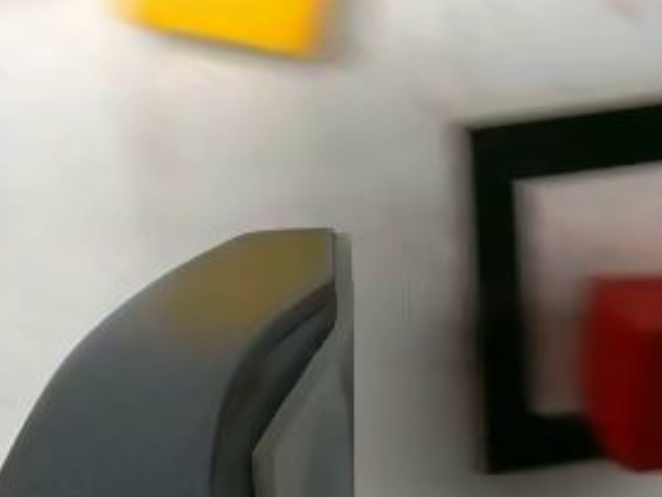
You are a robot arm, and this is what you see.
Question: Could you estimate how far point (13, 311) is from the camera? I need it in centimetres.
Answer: 25.1 cm

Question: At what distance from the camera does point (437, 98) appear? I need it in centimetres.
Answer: 24.2 cm

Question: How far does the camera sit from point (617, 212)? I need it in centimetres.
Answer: 25.4 cm

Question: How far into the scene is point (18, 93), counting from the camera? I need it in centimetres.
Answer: 23.4 cm

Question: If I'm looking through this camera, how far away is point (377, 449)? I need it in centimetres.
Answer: 27.1 cm

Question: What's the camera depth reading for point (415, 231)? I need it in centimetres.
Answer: 25.2 cm

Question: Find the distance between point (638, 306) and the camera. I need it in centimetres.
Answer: 23.9 cm

